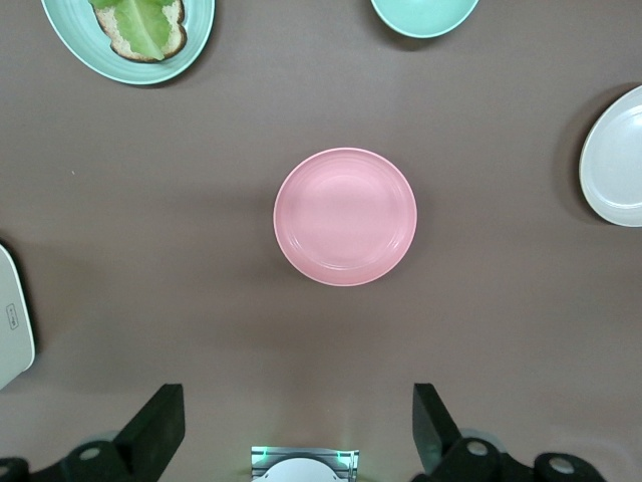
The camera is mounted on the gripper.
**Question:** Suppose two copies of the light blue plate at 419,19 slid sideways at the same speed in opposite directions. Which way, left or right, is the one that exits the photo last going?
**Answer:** left

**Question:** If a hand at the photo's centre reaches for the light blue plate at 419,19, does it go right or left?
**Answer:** right

